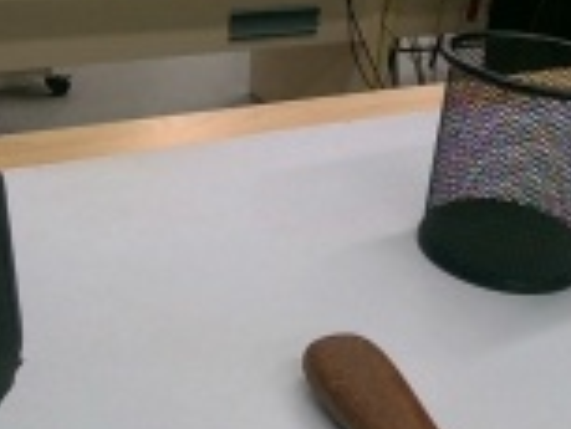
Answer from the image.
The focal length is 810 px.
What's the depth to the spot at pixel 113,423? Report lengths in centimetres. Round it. ~28 cm.
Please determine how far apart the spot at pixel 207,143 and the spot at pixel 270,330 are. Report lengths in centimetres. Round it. ~19 cm.
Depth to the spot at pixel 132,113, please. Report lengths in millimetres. ~2153 mm.
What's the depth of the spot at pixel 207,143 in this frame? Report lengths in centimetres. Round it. ~49 cm.
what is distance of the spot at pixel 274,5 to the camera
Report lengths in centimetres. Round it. ~166 cm.
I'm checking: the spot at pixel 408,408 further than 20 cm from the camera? Yes.
